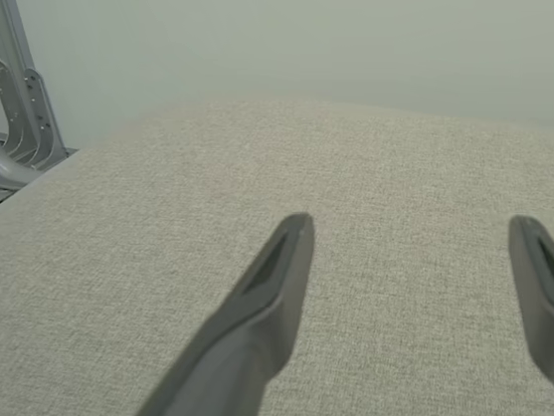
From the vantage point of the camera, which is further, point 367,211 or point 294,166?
point 294,166

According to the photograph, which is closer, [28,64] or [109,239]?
[109,239]

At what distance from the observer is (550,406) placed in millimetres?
197

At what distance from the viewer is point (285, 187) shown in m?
0.36

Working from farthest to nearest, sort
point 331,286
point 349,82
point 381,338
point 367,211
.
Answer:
point 349,82
point 367,211
point 331,286
point 381,338

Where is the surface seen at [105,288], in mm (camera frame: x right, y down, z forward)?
(-93, 44, 298)

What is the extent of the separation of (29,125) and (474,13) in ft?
2.92

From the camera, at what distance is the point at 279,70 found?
0.85 metres

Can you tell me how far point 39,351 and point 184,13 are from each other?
2.348 feet

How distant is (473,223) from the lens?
0.30 meters

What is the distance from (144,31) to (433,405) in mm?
858

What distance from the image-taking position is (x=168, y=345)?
25.7 centimetres

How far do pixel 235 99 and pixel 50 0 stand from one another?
1.919 feet

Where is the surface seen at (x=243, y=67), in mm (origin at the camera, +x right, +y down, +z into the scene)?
(-55, -246, 875)

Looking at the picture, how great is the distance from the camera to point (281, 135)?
1.441 feet

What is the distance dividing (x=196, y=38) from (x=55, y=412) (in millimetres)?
747

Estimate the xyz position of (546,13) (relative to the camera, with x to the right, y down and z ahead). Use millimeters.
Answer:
(391, -290, 639)

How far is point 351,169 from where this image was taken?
0.38m

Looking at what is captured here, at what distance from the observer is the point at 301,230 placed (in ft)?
0.33

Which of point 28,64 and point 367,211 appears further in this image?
point 28,64

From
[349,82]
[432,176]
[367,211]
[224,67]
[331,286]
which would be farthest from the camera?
[224,67]

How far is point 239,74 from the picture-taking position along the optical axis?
886mm

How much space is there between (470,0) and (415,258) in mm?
557
